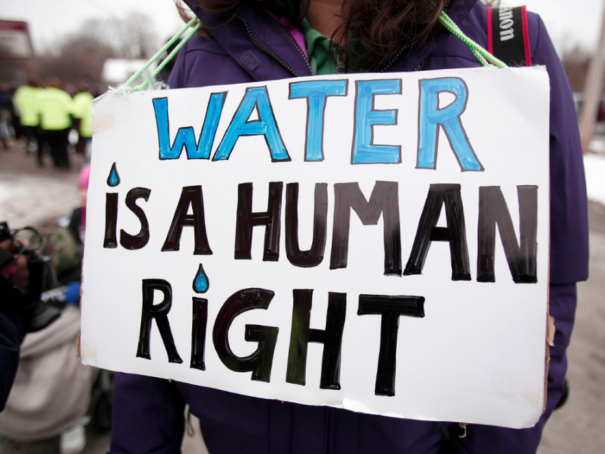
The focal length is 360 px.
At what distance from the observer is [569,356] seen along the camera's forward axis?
239cm

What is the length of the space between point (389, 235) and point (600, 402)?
2335mm

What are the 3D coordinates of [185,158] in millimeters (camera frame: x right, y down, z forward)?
(-251, -149, 770)

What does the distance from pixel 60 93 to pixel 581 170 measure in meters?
8.44

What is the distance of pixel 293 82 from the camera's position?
0.72 m

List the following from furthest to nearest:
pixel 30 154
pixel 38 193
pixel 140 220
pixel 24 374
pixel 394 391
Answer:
pixel 30 154
pixel 38 193
pixel 24 374
pixel 140 220
pixel 394 391

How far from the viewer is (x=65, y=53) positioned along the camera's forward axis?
125 ft

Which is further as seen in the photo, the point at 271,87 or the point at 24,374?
the point at 24,374

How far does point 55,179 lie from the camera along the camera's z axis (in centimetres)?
674

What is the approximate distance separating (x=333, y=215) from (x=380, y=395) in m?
0.34

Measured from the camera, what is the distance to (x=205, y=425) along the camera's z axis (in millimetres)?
848

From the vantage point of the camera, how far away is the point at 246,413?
2.56 ft

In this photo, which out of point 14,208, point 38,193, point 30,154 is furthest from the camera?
point 30,154

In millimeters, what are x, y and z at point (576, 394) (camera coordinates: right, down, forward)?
(1639, 1000, 2103)

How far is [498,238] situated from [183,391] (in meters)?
0.77

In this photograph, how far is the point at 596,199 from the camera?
20.5ft

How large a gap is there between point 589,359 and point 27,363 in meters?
3.33

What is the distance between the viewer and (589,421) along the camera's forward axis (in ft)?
6.32

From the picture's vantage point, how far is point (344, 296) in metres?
0.66

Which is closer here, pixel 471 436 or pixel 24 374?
pixel 471 436

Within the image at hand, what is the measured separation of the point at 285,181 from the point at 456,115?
34 centimetres

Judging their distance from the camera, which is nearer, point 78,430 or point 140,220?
point 140,220

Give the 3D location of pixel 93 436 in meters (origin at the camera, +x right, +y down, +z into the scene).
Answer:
(-1.16, 1.16, 1.98)
